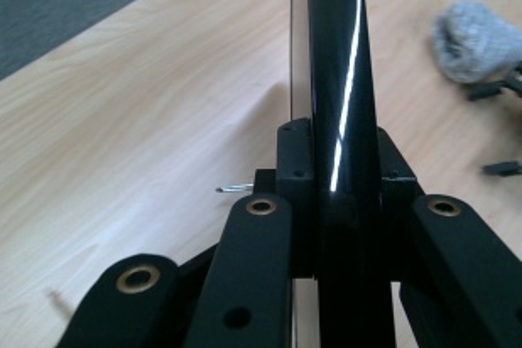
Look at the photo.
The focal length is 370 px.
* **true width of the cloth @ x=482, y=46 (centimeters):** 10
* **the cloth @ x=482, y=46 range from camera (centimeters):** 42
